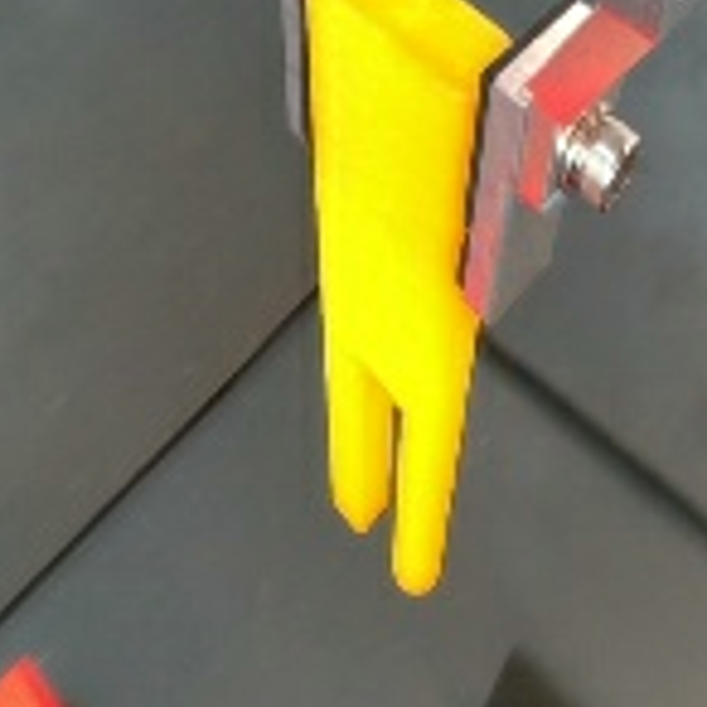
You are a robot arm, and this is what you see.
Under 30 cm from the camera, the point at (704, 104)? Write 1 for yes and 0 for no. 0
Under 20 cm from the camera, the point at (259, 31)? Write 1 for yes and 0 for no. 0
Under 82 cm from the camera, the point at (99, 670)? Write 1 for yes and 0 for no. 1
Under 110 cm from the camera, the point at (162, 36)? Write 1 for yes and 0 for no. 1
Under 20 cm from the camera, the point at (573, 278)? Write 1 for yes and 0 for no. 0
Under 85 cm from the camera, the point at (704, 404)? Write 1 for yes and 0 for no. 1
